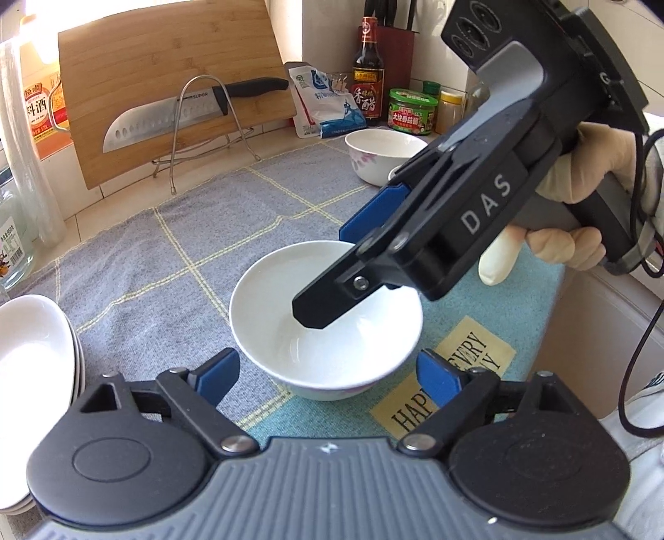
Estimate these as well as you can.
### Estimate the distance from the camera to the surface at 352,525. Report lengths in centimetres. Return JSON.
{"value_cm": 3.8}

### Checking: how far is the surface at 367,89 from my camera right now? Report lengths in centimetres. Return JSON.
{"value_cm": 54.0}

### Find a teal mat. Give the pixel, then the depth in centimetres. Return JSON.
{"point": [469, 328], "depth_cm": 22.5}

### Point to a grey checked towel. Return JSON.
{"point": [174, 257]}

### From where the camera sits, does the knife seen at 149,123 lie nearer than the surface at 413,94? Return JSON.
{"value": true}

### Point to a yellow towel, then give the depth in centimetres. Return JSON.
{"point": null, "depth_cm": null}

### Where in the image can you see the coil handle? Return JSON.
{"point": null}

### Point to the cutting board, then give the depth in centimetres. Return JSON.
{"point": [166, 83], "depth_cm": 32.0}

